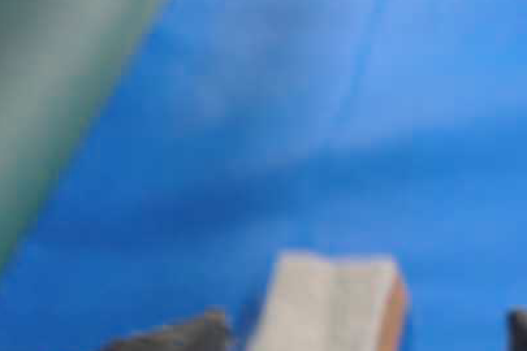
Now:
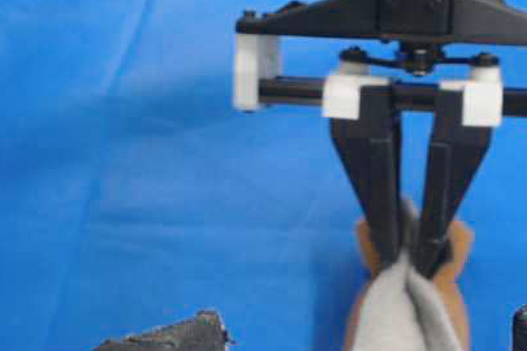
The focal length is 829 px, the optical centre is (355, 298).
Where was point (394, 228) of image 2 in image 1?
moved
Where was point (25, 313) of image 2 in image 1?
hidden
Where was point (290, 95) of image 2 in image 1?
moved
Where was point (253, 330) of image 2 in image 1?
out of view
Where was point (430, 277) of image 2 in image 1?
moved
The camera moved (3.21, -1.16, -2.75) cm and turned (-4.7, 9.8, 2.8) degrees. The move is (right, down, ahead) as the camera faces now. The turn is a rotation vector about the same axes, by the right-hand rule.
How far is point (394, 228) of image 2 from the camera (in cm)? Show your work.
Same point in image 1: it moved, so can't triangulate
Depth ≈ 33.3 cm
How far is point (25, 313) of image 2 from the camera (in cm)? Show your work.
Same point in image 1: hidden, so can't triangulate
Depth ≈ 38.6 cm
